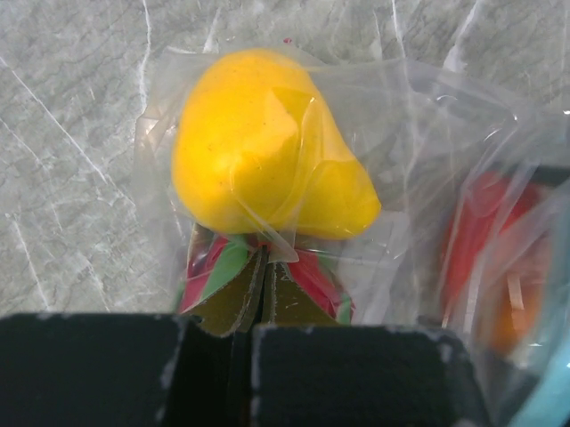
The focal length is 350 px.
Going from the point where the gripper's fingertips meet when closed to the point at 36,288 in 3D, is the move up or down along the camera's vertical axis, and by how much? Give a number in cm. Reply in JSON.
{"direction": "down", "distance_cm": 2.8}

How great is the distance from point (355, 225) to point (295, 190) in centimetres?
3.1

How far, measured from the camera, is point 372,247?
0.21m

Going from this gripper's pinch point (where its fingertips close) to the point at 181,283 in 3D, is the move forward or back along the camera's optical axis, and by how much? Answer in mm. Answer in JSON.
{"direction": "forward", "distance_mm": 60}

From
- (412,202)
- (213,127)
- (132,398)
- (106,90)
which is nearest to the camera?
(132,398)

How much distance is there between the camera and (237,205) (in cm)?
12.0

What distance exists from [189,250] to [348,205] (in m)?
0.11

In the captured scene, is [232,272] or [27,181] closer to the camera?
[232,272]

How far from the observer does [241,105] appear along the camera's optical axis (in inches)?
4.59

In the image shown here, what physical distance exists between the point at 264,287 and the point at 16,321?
7.2 centimetres

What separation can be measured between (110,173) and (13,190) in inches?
2.20

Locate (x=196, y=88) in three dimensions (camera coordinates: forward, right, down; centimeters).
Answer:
(12.6, -3.2, -4.6)

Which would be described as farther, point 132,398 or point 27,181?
point 27,181

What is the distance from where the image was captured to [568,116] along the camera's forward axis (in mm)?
203

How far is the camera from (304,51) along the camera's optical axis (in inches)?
7.21

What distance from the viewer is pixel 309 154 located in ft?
0.40

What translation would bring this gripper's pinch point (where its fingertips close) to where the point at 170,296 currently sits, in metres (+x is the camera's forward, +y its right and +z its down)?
(0.071, -0.066, 0.034)

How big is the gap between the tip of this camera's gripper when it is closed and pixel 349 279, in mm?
84

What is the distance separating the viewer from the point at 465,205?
0.678 ft

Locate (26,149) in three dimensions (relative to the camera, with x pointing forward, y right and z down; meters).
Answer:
(0.189, -0.141, -0.037)

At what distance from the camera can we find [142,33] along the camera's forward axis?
176 mm

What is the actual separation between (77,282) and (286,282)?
17.0cm

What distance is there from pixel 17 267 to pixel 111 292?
0.186ft

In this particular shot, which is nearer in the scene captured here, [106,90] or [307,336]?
[307,336]

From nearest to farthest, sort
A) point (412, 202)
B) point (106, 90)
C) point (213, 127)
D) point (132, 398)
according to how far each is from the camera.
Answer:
point (132, 398) → point (213, 127) → point (106, 90) → point (412, 202)

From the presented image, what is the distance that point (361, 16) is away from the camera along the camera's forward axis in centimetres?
18.0

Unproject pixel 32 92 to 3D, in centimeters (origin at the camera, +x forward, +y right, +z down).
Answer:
(18.1, -13.2, -6.4)
